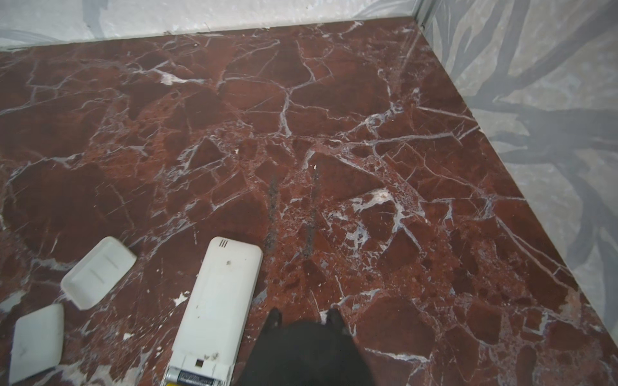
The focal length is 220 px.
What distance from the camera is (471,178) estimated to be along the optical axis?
0.275 meters

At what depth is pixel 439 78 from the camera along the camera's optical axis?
0.346 meters

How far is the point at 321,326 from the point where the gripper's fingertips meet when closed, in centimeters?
1.2

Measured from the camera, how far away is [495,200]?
0.864 feet

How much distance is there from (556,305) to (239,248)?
1.062ft

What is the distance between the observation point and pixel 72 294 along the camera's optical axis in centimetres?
20.1

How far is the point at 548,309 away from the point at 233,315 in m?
0.310

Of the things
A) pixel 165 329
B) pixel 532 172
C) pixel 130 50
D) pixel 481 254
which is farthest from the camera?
pixel 130 50

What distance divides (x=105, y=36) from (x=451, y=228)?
0.618 meters

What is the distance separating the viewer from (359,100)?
1.060 feet

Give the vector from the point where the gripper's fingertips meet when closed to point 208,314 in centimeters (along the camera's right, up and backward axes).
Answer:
(-8.1, -4.9, -9.9)

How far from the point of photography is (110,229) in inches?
9.28

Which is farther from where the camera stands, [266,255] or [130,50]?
[130,50]

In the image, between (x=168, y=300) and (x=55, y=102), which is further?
(x=55, y=102)

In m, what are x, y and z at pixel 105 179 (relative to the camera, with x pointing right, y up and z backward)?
(-0.233, 0.017, -0.259)

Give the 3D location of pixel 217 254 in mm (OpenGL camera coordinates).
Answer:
(-81, -55, -212)

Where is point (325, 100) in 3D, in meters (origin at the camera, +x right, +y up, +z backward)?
(0.037, 0.129, -0.320)

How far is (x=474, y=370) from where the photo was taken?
196mm

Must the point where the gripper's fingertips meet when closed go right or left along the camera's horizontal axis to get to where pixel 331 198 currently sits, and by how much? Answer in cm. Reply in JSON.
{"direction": "right", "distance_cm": 3.7}

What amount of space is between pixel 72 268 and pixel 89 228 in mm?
39

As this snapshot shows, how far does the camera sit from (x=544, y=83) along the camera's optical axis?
27.9 centimetres

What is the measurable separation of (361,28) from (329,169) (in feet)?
0.940

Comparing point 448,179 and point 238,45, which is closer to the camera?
point 448,179

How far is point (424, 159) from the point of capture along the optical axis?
28.5cm

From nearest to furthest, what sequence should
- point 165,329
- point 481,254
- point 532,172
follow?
point 165,329
point 481,254
point 532,172

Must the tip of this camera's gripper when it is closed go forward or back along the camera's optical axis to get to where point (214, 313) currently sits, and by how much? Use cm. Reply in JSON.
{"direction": "forward", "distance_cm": 9.9}

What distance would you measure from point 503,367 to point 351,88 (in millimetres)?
345
